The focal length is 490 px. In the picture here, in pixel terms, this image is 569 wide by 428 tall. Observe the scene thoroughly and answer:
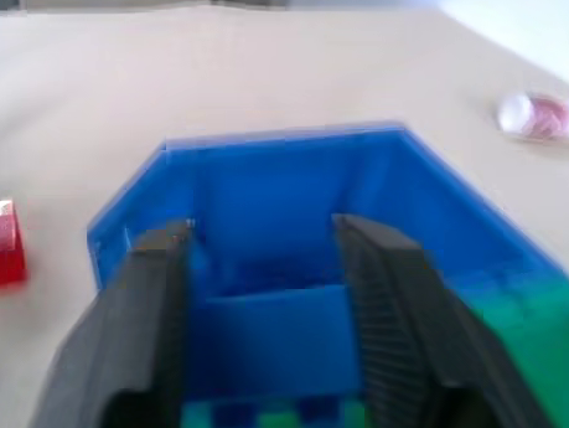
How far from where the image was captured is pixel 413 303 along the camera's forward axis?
2.70 inches

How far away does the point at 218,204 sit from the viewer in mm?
250

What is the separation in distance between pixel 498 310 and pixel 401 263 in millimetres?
133

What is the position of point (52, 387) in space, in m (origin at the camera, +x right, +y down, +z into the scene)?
(-0.030, 0.022, 0.061)

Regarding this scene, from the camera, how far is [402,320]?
2.65 inches

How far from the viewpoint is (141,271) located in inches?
2.80

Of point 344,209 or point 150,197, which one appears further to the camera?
point 344,209

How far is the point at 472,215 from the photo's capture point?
0.239 meters

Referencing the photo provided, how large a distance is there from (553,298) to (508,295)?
0.020 m

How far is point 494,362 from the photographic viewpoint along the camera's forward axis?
6.5 cm

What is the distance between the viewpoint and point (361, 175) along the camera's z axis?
0.930 feet

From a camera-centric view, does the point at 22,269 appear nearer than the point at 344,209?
Yes

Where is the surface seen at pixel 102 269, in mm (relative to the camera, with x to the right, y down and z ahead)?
(-86, 26, 225)

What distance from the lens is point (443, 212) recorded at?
0.837 feet

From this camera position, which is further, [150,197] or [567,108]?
[567,108]

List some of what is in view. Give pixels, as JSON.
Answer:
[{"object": "blue block", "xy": [270, 334]}]

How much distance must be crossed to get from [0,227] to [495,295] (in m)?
0.229

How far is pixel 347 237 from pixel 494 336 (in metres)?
0.031
